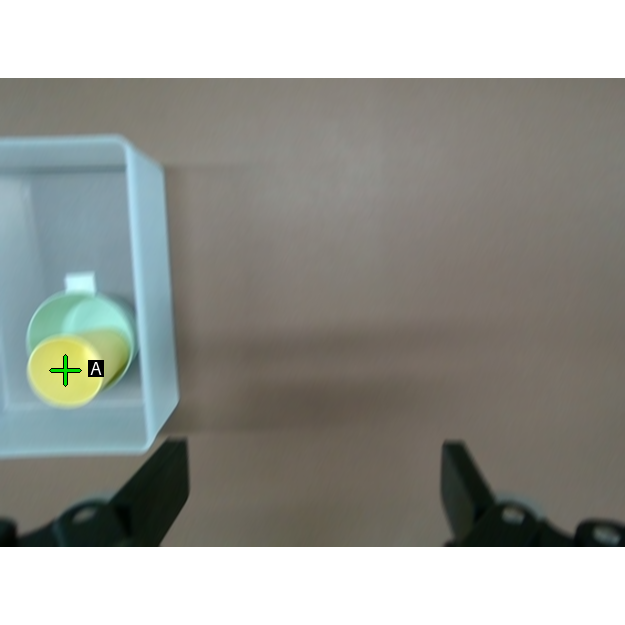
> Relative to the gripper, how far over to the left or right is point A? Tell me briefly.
From here, 28.6 centimetres left.
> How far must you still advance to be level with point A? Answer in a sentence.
It's 28.4 centimetres.
